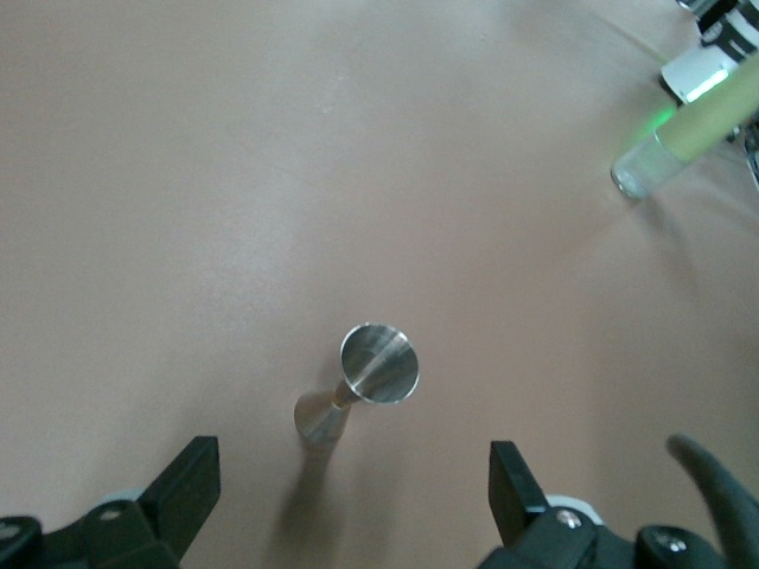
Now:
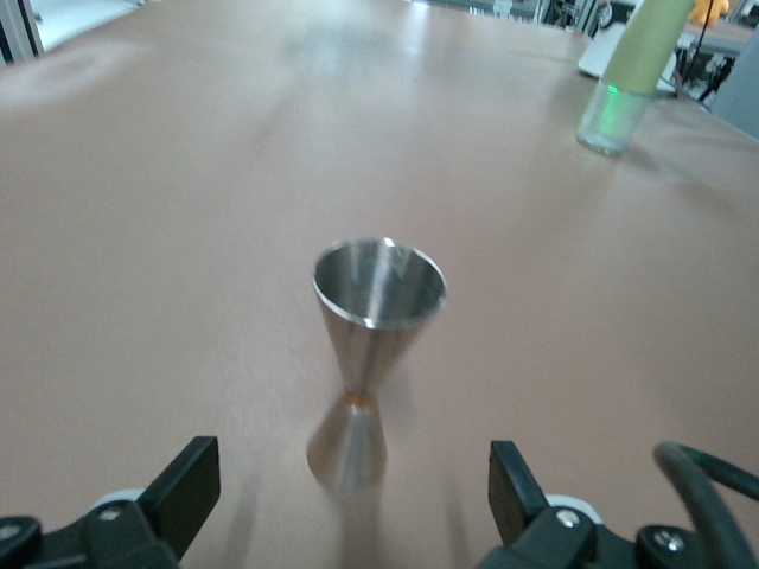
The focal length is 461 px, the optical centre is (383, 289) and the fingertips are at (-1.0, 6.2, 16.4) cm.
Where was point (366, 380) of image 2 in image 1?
[349, 398]
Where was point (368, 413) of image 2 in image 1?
[343, 409]
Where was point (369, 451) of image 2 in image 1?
[336, 426]
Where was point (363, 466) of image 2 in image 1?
[329, 432]
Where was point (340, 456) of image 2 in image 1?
[315, 421]
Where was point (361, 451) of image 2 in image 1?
[330, 424]
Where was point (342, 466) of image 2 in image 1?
[314, 426]
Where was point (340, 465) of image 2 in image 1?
[313, 425]
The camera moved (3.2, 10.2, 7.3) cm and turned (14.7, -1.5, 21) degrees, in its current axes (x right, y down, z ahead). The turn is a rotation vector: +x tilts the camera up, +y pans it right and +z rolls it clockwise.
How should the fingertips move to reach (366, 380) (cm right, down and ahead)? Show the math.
In image 1: (349, 398)
Lens distortion: small
With the camera's turn undone = (349, 398) rotated by (-14.7, 1.5, -21) degrees = (427, 535)
Parallax in y = 535 − 380 = 155 px
Pixels from centre = 535 − 289 = 246 px
Depth = (focal length × move down − pixels from centre × move ahead) / parallax = (461 × 10.2 − 246 × 7.3) / 155 = (4702.2 − 1795.8) / 155 = 2906.4 / 155 = 18.8 cm
Right of the camera = (x − centre x) × depth / focal length = (366 − 383) × 18.8 / 461 = -0.7 cm
Down from the camera = (y − centre y) × depth / focal length = (380 − 289) × 18.8 / 461 = 3.7 cm
Offset = (right, down, depth) − fingertips = (-0.7, 3.7, 18.8) − (-1.0, 6.2, 16.4) = (0.3, -2.5, 2.4) cm
Would closing now pinch that exact spot? no
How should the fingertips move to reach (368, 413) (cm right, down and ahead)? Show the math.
In image 1: (343, 409)
Lens distortion: small
With the camera's turn undone = (343, 409) rotated by (-14.7, 1.5, -21) degrees = (425, 550)
Parallax in y = 550 − 413 = 137 px
Pixels from centre = 550 − 289 = 261 px
Depth = (focal length × move down − pixels from centre × move ahead) / parallax = (461 × 10.2 − 261 × 7.3) / 137 = (4702.2 − 1905.3) / 137 = 2796.9 / 137 = 20.4 cm
Right of the camera = (x − centre x) × depth / focal length = (368 − 383) × 20.4 / 461 = -0.7 cm
Down from the camera = (y − centre y) × depth / focal length = (413 − 289) × 20.4 / 461 = 5.5 cm
Offset = (right, down, depth) − fingertips = (-0.7, 5.5, 20.4) − (-1.0, 6.2, 16.4) = (0.3, -0.7, 4.0) cm
Would closing now pinch that exact spot? no
